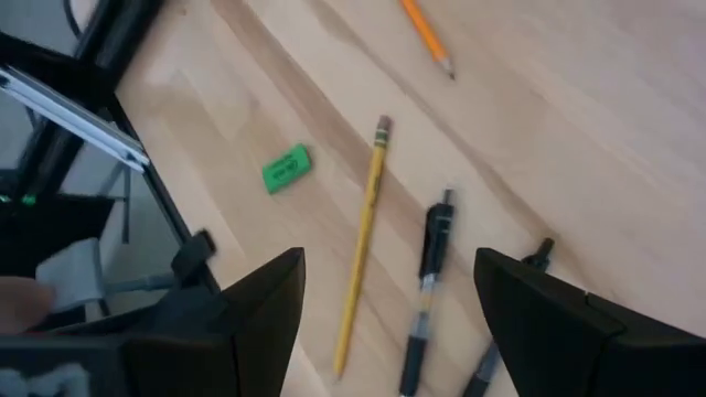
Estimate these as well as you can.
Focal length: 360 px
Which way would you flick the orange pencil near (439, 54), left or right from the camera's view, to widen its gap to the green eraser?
Right
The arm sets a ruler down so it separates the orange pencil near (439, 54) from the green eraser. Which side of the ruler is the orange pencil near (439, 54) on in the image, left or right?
Right
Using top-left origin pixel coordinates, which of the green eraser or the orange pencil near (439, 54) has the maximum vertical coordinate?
The green eraser
